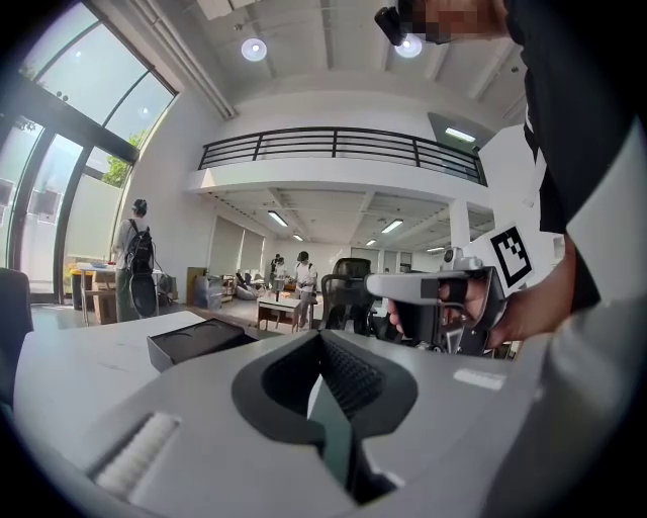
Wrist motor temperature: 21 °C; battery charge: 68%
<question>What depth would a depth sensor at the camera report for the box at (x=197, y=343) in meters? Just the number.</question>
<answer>0.29</answer>
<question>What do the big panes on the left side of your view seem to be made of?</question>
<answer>They seem to be made of clear glass.</answer>
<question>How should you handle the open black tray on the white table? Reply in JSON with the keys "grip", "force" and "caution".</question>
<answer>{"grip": "pinch one of its side walls", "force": "gentle", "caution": "keep it level in case there is something inside"}</answer>
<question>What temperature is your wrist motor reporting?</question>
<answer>21 °C</answer>
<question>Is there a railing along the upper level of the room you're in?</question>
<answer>Yes, there is.</answer>
